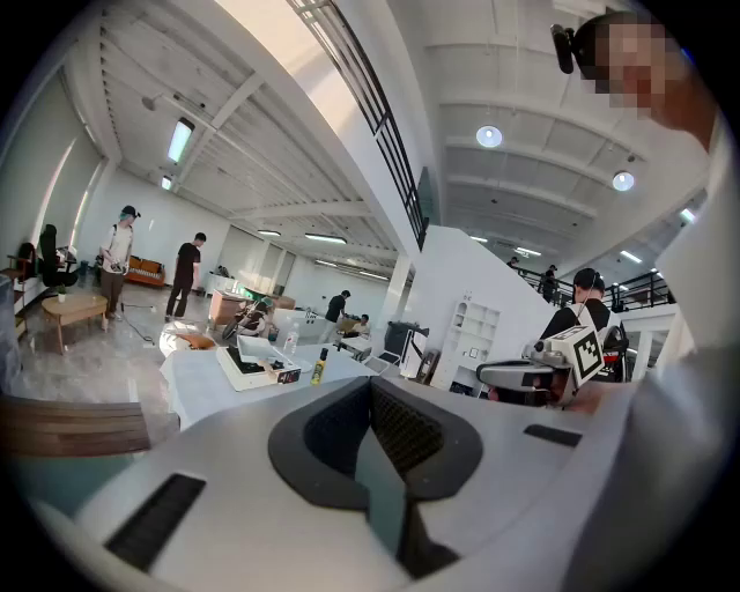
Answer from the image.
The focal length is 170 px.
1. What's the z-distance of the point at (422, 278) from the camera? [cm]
409.7
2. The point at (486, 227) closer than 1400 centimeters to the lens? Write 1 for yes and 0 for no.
1
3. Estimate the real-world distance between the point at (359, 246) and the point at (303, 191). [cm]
222.3
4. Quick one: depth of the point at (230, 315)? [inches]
125.2
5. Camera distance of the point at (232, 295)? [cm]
328.4
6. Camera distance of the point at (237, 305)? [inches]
129.2
